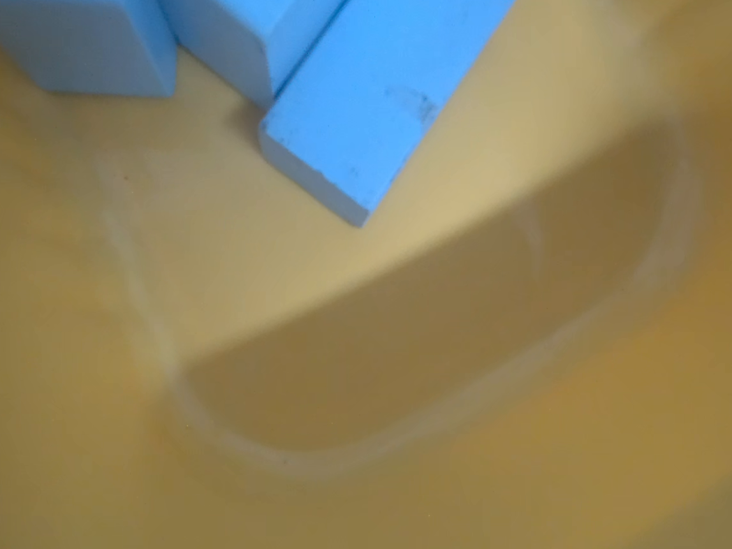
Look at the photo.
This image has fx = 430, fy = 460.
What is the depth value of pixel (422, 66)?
9.5 centimeters
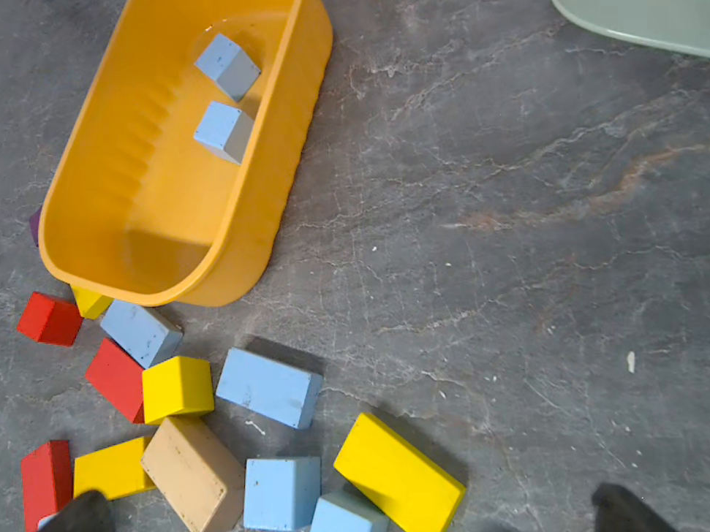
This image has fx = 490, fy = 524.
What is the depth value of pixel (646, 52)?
26.4 centimeters
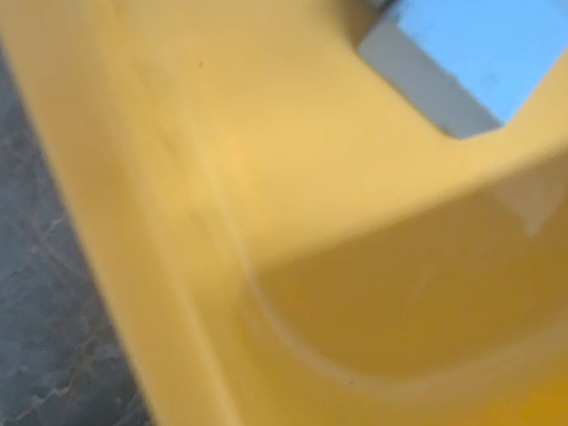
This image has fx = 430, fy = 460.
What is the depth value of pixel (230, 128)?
9.3 centimeters
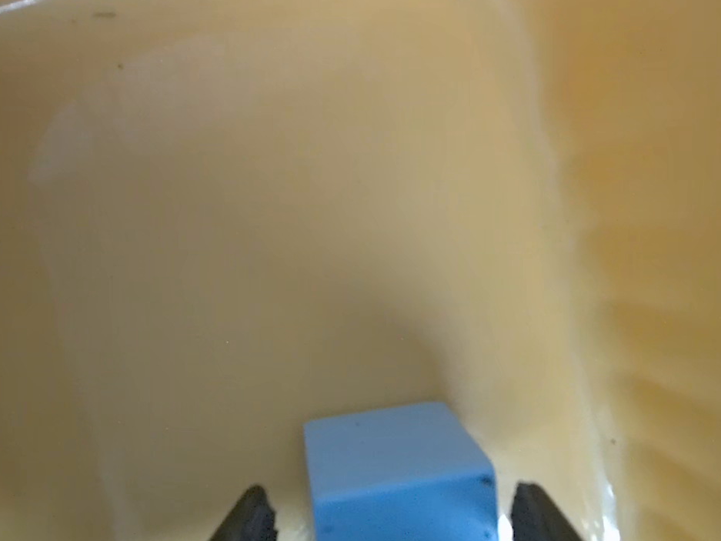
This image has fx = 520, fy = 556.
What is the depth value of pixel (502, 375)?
11.5 centimeters
